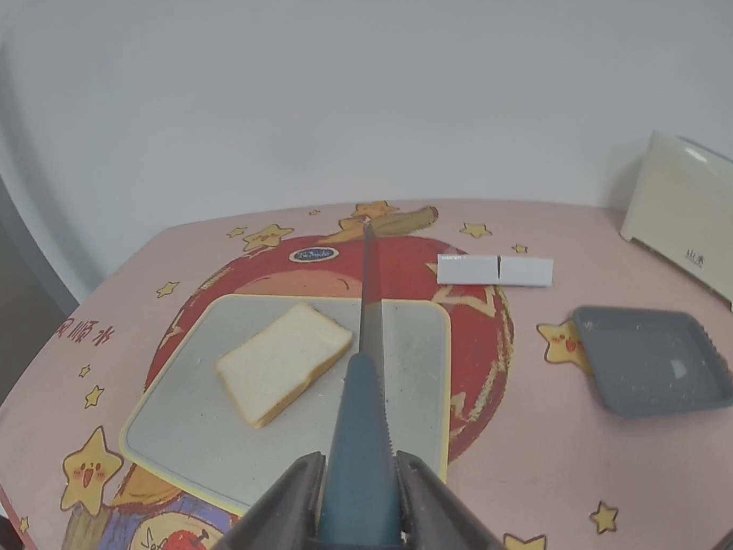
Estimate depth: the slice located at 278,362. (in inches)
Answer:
Its depth is about 8.2in.
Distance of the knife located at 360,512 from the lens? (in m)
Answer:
I'd say 0.060m.
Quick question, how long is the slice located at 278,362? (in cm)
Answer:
It's 10.0cm long.
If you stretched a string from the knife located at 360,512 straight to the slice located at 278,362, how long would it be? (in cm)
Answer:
~16.2cm
